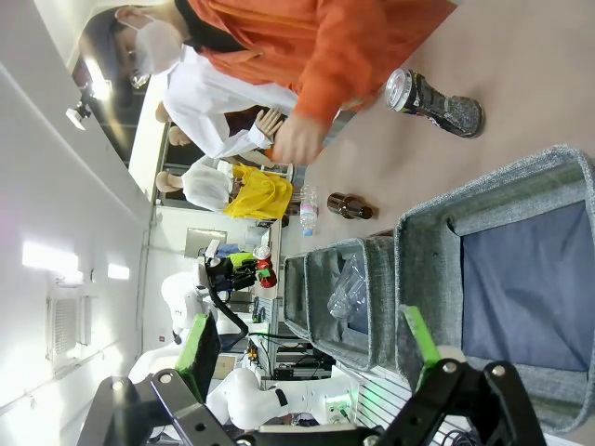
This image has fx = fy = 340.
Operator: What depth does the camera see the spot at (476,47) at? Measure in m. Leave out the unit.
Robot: 0.392
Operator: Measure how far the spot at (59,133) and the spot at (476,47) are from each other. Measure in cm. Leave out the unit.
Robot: 274.4
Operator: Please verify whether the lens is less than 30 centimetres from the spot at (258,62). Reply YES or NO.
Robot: NO
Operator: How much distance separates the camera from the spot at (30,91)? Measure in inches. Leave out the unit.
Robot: 62.3
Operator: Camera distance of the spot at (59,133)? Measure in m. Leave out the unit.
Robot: 2.079
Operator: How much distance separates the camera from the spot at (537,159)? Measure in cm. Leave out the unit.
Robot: 21.9
